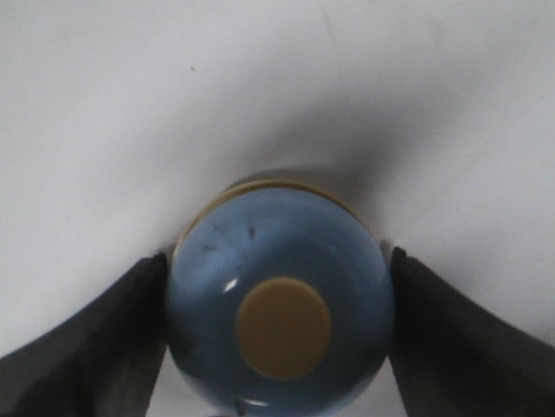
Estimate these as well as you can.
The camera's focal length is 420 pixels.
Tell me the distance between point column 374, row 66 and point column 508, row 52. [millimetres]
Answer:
Straight line: 43 millimetres.
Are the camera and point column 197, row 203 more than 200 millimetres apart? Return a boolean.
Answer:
False
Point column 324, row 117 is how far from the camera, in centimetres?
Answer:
13.2 centimetres from the camera.
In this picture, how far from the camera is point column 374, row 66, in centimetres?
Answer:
About 13.4 centimetres.
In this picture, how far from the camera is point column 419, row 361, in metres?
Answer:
I'd estimate 0.096 metres.
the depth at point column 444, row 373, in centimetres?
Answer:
Somewhere near 8.6 centimetres.
